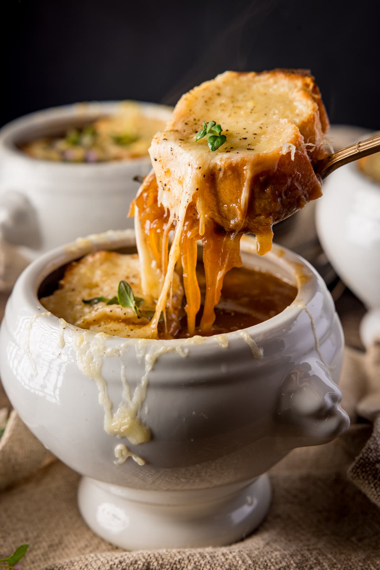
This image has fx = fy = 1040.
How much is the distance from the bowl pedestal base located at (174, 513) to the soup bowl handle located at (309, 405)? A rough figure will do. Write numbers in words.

Seven centimetres

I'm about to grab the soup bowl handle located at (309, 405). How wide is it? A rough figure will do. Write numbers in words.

Three centimetres

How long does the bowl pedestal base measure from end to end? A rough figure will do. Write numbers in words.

Seven centimetres

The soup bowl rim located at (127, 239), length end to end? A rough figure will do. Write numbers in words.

Eleven centimetres

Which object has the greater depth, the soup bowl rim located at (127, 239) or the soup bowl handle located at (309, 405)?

The soup bowl rim

